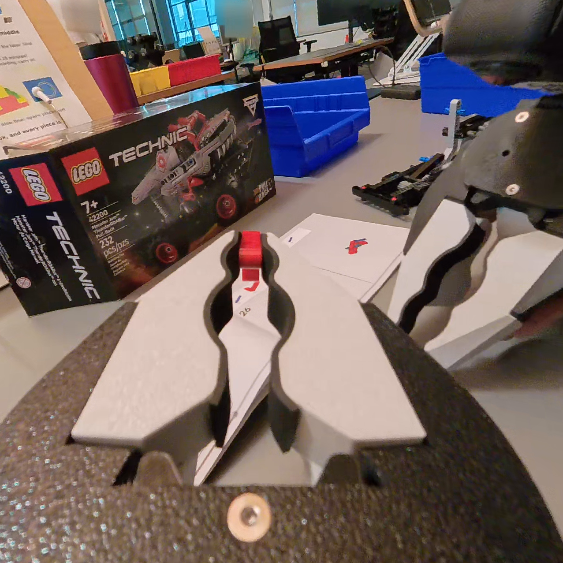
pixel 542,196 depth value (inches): 7.0
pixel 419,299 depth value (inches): 8.5
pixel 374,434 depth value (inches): 2.7
